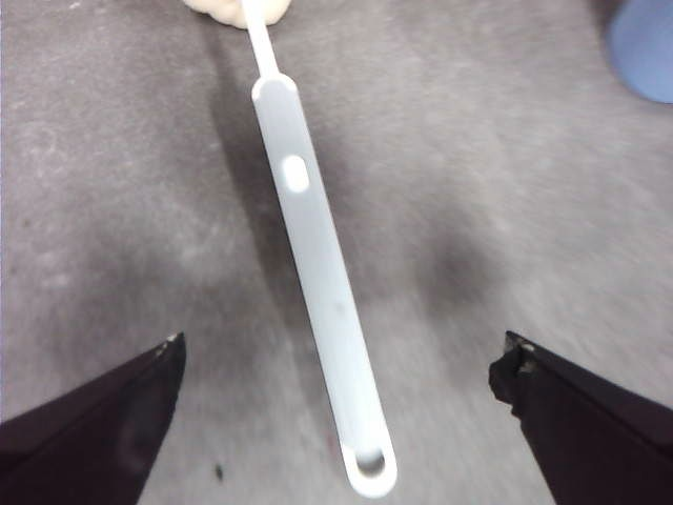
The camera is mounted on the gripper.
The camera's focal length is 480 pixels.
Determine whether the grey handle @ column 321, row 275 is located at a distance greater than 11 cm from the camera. yep
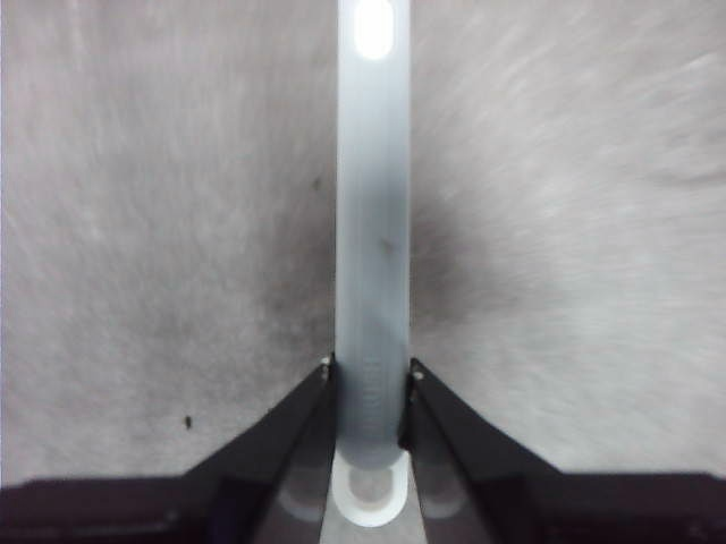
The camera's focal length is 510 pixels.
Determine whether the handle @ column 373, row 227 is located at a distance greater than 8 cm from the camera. yep
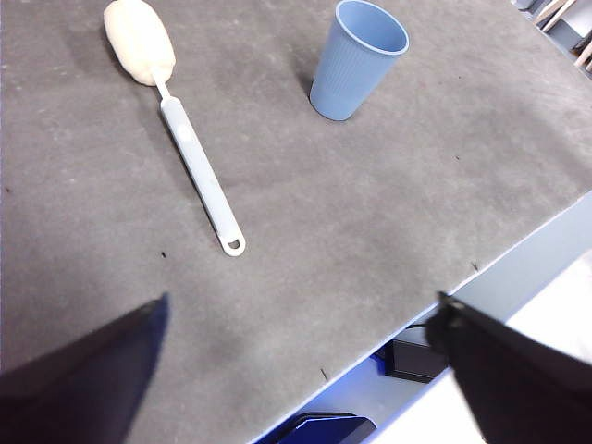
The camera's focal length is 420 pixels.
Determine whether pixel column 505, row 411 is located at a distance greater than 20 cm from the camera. nope
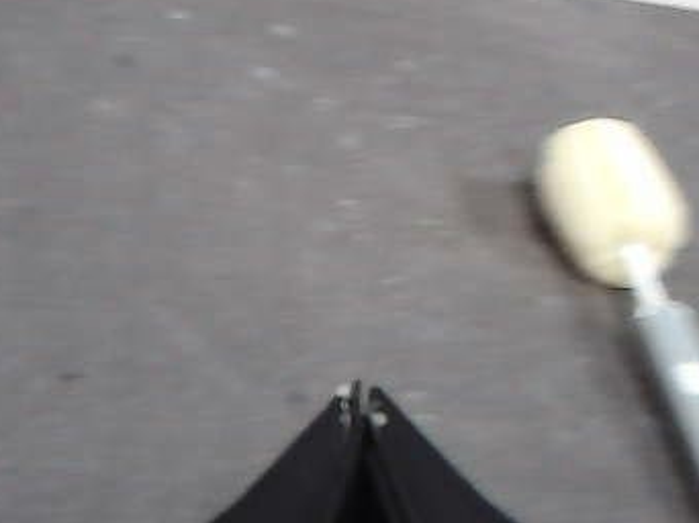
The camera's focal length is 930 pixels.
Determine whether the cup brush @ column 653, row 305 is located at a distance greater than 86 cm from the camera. nope
